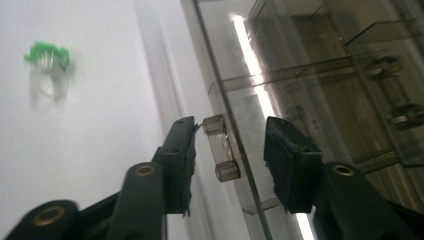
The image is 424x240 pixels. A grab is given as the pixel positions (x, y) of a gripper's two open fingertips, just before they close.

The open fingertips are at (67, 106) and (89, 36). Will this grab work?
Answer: No

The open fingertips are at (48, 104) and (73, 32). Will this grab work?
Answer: Yes

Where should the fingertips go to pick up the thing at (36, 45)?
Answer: [[44, 88], [55, 42]]

